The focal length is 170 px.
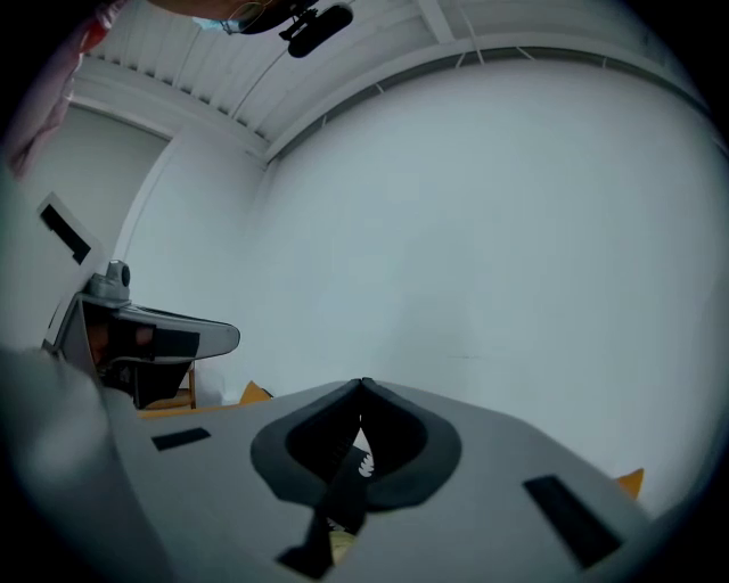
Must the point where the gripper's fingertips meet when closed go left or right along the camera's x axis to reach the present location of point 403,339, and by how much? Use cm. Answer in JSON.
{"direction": "right", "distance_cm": 11.0}

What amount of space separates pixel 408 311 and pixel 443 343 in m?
0.126

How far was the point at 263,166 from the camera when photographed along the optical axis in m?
1.327

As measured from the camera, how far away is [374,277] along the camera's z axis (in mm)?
546

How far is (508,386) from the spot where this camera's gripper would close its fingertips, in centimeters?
40.8

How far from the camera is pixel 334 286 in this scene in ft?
2.055

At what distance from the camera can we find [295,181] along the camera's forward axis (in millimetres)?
1040

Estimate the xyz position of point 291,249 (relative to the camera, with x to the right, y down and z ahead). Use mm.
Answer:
(-388, -220, 838)

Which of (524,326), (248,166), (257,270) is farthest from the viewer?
(248,166)

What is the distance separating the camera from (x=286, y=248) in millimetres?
867

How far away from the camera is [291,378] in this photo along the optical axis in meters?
0.643

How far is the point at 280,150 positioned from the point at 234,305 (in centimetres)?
151.8

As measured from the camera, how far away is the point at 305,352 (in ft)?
2.064

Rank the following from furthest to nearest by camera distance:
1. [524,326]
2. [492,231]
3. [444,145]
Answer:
1. [444,145]
2. [492,231]
3. [524,326]

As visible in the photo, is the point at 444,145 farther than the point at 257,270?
No

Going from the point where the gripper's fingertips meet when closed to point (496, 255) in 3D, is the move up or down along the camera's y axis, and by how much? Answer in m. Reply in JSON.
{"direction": "up", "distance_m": 0.147}

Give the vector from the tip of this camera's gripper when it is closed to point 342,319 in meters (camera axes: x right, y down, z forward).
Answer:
(-0.072, 0.039, 0.468)

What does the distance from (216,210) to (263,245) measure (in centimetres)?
61.9

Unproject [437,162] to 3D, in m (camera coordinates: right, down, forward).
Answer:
(0.261, -0.471, 0.507)

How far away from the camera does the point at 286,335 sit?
2.345 ft

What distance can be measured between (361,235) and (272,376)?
75.0cm

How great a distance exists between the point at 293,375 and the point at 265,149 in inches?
77.20

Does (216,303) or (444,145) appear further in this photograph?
(216,303)

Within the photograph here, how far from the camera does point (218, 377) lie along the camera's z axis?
1.028m

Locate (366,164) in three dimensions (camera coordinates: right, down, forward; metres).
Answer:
(0.002, -0.599, 0.697)

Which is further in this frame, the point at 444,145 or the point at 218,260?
the point at 218,260

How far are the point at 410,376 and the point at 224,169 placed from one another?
6.404 ft
